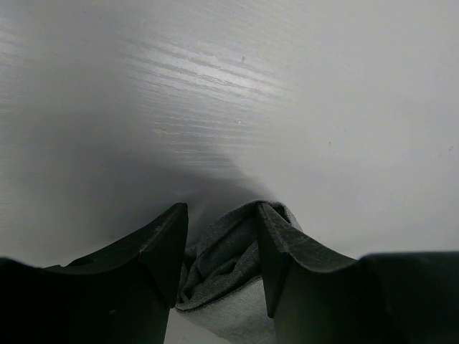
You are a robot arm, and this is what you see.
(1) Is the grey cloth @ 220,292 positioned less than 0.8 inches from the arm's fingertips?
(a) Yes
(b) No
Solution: (b) No
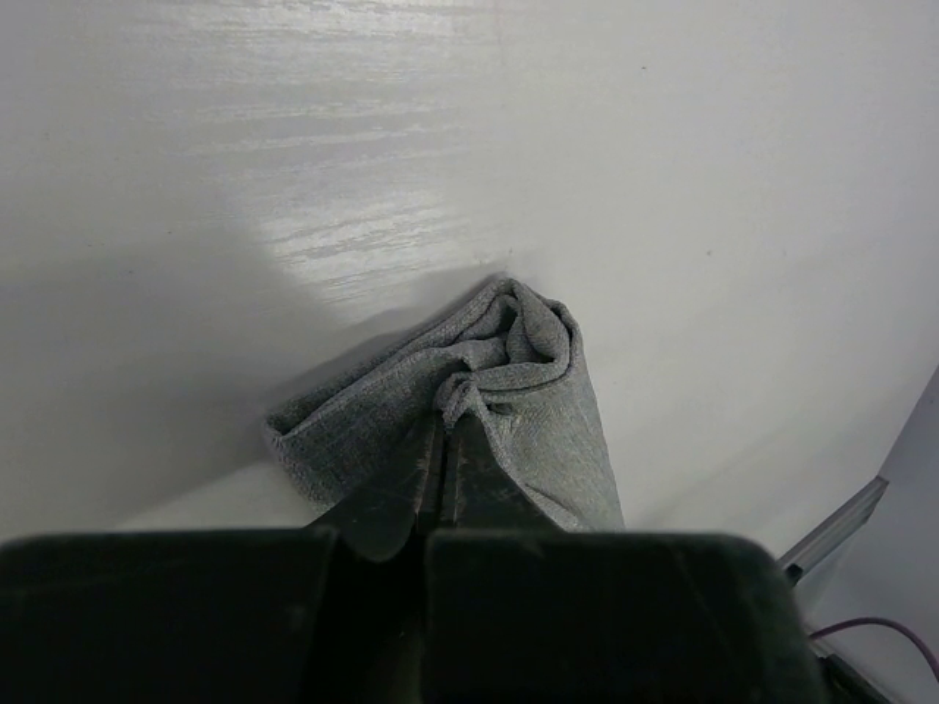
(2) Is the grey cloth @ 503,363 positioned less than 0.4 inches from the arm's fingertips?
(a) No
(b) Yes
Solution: (a) No
